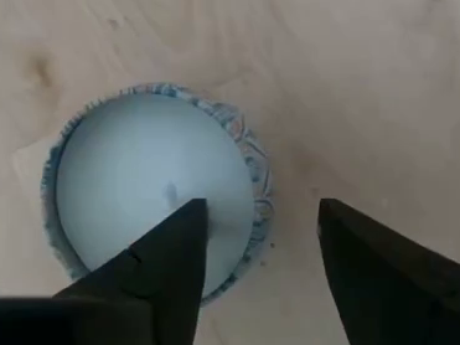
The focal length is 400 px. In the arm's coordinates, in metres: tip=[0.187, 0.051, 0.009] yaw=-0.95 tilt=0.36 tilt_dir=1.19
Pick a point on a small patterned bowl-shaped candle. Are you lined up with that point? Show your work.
Small patterned bowl-shaped candle: at (153, 186)
Going straight down, the gripper lands at: (260, 214)
Gap right in the picture ≈ -0.026 m
Gap up in the picture ≈ 0.009 m
Picture right, in the arm's axes = (cos(yaw), sin(yaw)) = (cos(-0.95), sin(-0.95)) = (0.582, -0.813)
Picture up, in the arm's axes = (-sin(yaw), cos(yaw)) = (0.813, 0.582)
Move = gap right × picture right + gap up × picture up = -0.026 × (0.582, -0.813) + 0.009 × (0.813, 0.582) = (-0.008, 0.026) m
Goal = tip + move = (0.187, 0.051) + (-0.008, 0.026) = (0.179, 0.077) m
Length of the move = √((-0.008)² + 0.026²) = 0.027 m
Lined up (within 0.02 m)? 0.027 ≥ 0.02, so no
